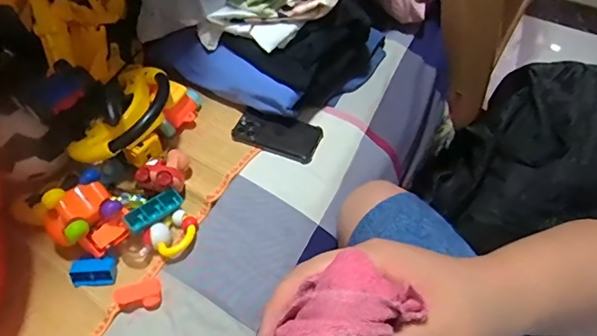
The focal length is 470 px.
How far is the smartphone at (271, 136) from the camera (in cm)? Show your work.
Edges: (238, 121), (317, 147)
Physical span across the view ≈ 14.0 cm
Span in pixels = √((317 − 238)² + (147 − 121)²) = 83 px
Depth = focal length × physical span ÷ span in pixels = 470 × 14.0 ÷ 83 = 79.3 cm
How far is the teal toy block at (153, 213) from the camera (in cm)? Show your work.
Edges: (127, 227), (181, 195)
Physical span across the view ≈ 9.4 cm
Span in pixels = √((181 − 127)² + (227 − 195)²) = 63 px
Depth = focal length × physical span ÷ span in pixels = 470 × 9.4 ÷ 63 = 70.1 cm
